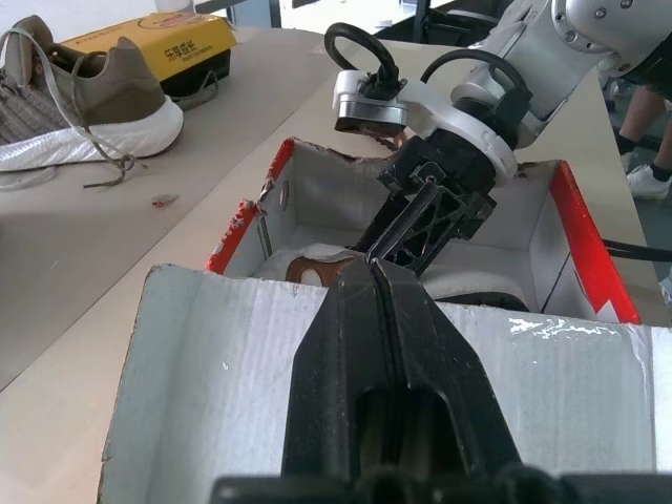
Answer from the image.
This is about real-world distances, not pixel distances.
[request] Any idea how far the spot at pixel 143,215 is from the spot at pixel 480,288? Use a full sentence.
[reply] The spot at pixel 143,215 and the spot at pixel 480,288 are 27.0 centimetres apart.
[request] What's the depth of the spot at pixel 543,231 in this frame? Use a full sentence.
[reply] In camera coordinates, the spot at pixel 543,231 has a depth of 28.1 centimetres.
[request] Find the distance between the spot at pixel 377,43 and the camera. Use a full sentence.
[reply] In this image, the depth of the spot at pixel 377,43 is roughly 20.5 centimetres.
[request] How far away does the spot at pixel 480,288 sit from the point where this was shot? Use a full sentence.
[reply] Seen from the camera, the spot at pixel 480,288 lies at a depth of 21.5 centimetres.
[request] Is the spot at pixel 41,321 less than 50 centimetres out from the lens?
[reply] Yes
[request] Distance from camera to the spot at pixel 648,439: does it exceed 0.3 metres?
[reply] No
